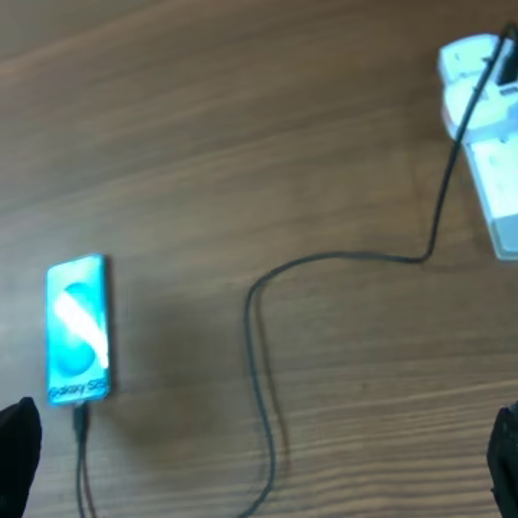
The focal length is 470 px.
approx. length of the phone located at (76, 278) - 5.6 inches
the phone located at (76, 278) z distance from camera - 19.1 inches
